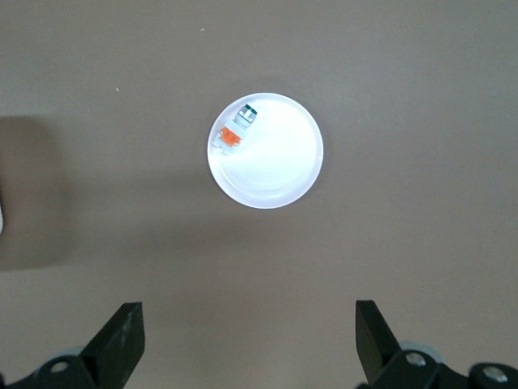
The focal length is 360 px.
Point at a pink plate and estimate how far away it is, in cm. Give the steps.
Pixel: (284, 172)
Opposite edges: (207, 151), (323, 151)
Size in the image = 323 - 207 = 116 px
Actual size ≈ 18.6 cm
Distance from the camera = focal length × actual size / size in the image = 360 × 18.6 / 116 = 57.7 cm
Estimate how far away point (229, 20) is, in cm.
56.4
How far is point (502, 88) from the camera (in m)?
0.58
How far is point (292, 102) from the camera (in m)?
0.57
